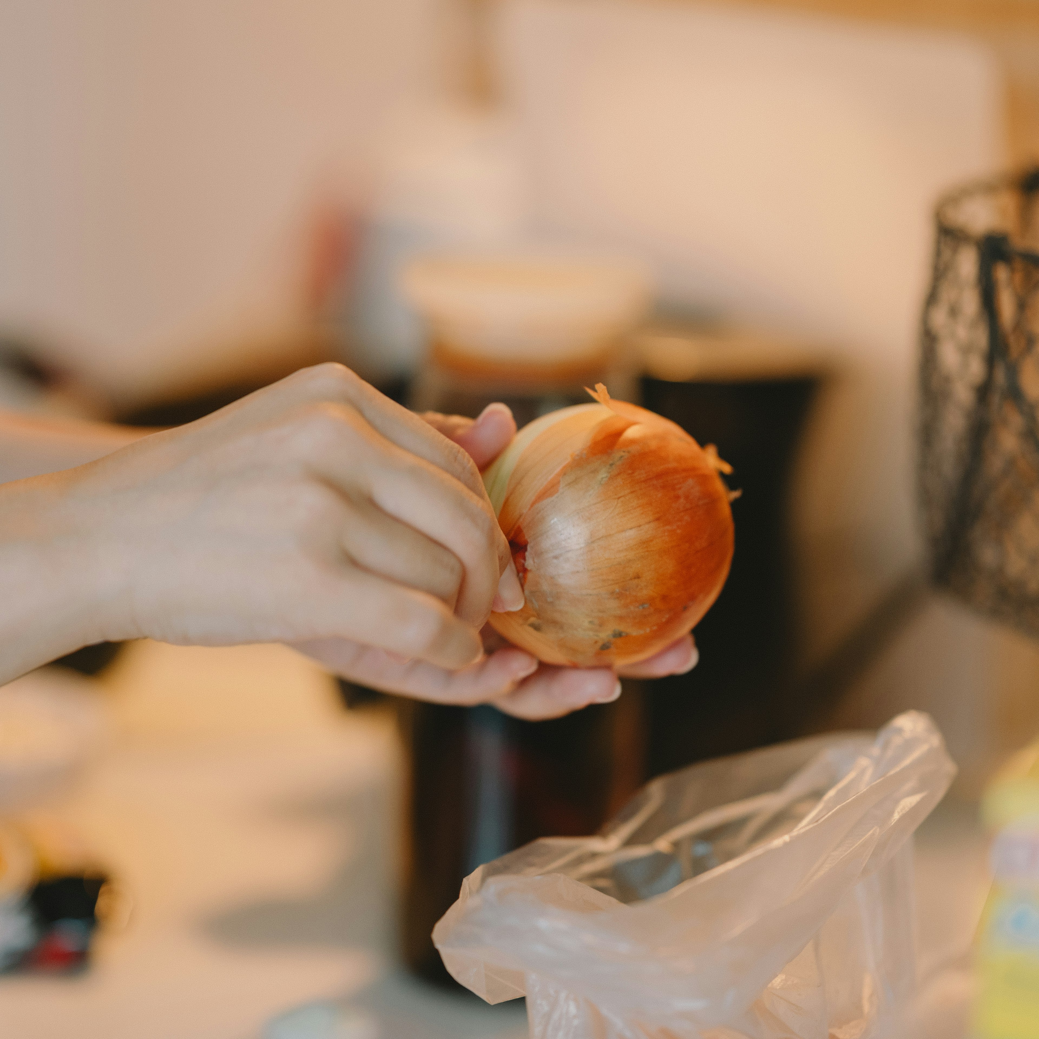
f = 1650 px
**Which is nearer to us in this shot, the onion at 610,533 or the dark bottle at 493,747?**
the onion

**How wide should I open the fingers to get around the onion at 610,533?**
8.3 centimetres

**the dark bottle at 493,747 how wide**
8.7 centimetres

